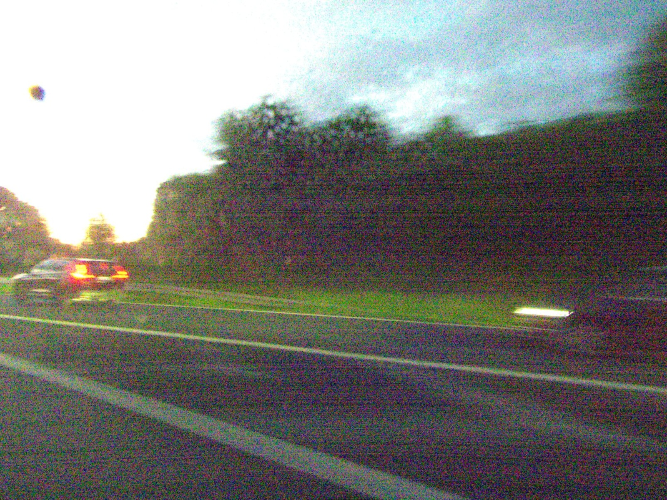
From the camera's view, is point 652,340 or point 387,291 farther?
point 387,291

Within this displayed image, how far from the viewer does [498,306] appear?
12603mm

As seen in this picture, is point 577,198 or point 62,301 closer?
point 577,198

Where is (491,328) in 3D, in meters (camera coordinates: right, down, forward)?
(3.89, 1.85, 9.90)

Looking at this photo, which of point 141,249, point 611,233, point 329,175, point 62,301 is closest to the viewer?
point 611,233

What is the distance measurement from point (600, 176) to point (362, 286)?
950 centimetres

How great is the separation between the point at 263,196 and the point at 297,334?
15191 mm

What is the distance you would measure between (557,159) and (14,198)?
248ft

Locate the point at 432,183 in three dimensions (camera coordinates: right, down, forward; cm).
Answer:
(433, -279, 1775)

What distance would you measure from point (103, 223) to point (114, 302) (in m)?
23.5

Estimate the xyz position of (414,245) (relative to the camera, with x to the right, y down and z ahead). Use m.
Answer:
(3.58, -0.18, 18.01)

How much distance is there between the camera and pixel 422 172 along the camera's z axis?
57.7 feet

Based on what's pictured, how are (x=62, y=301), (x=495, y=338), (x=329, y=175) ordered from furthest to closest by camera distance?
(x=329, y=175), (x=62, y=301), (x=495, y=338)

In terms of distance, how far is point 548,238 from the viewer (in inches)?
597

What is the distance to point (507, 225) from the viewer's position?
15.4m

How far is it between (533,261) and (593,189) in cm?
317

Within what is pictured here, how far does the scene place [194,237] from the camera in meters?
23.7

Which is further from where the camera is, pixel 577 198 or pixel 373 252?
pixel 373 252

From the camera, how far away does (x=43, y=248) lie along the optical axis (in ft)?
197

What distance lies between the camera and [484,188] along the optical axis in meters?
16.4

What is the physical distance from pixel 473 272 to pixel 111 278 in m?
12.9

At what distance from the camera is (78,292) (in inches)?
541

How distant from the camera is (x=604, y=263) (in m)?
13.9
